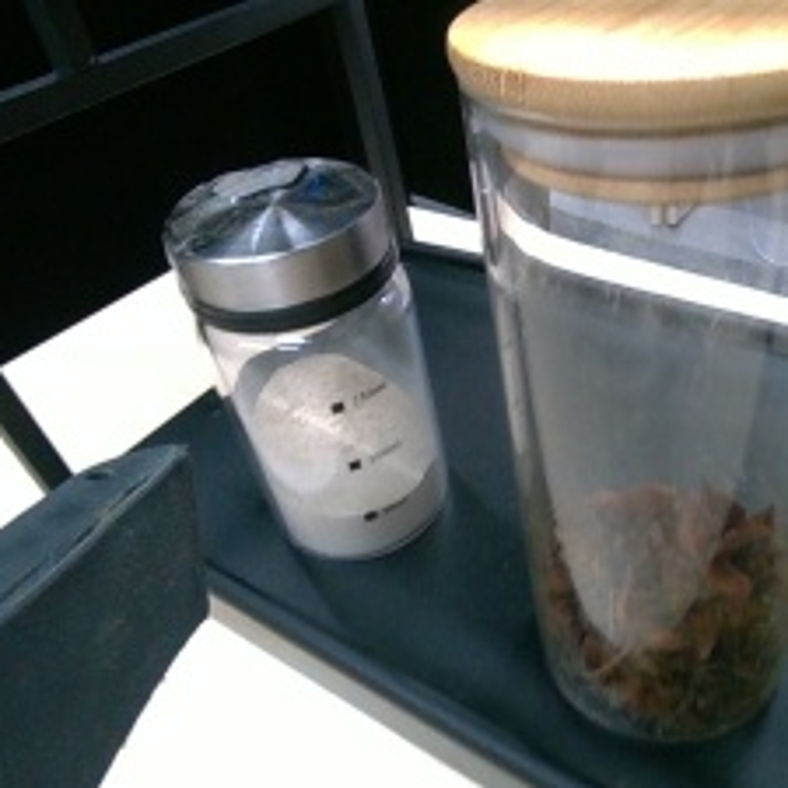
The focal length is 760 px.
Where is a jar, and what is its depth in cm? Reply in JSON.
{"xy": [278, 236], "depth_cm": 17.7}
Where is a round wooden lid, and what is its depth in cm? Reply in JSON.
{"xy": [618, 64], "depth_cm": 8.8}
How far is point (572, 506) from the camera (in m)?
0.143
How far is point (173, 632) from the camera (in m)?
0.085
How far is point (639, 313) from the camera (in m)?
0.108
